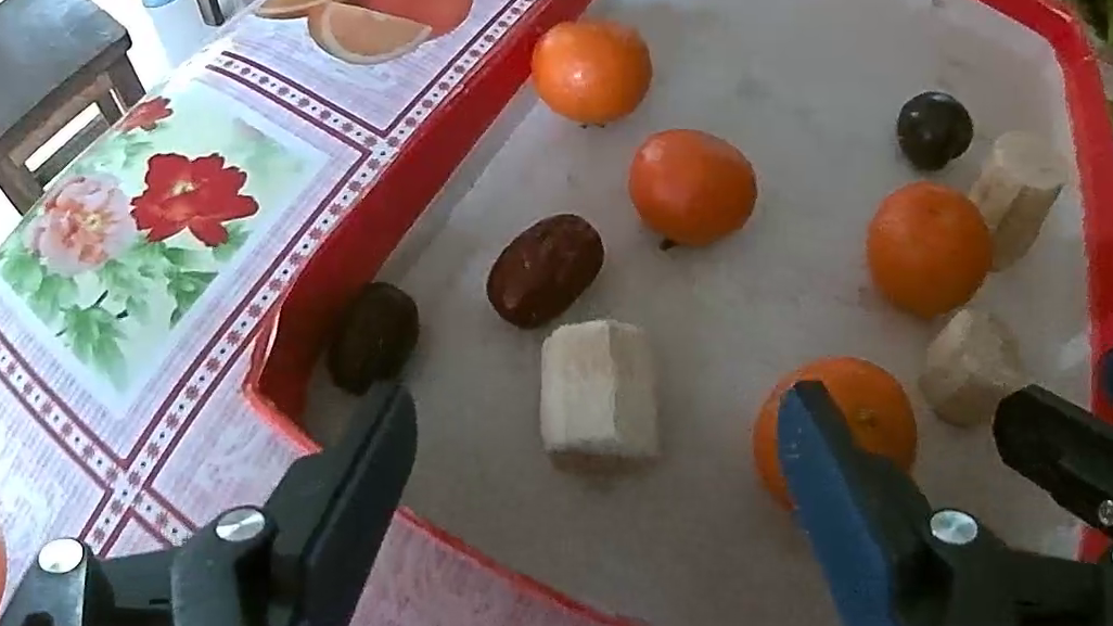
how wide would u say the brown date seen at (546,270) is
Report lengths in cm. Format: JSON
=> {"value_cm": 2.1}
Any idea how wide the pale block seen at (602,395) is? Report lengths in cm. Format: JSON
=> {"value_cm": 2.4}
Give me the longest visible dimension of the brown date seen at (546,270). Report lengths in cm. Format: JSON
=> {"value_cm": 3.2}
The red-rimmed tray seen at (1107,165) and the darker fruit seen at (374,339): which is further from the camera? Format: JSON
=> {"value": "red-rimmed tray"}
